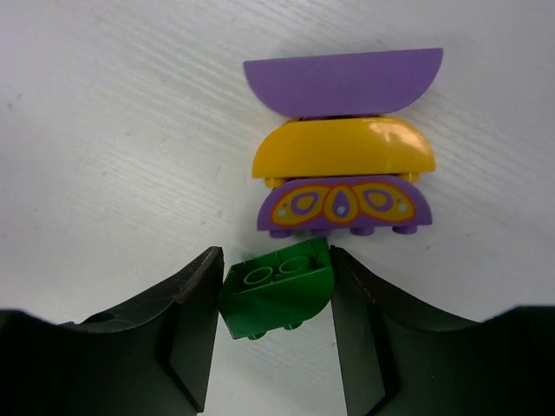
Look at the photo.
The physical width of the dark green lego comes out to 4.3 centimeters.
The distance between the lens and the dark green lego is 12.2 centimeters.
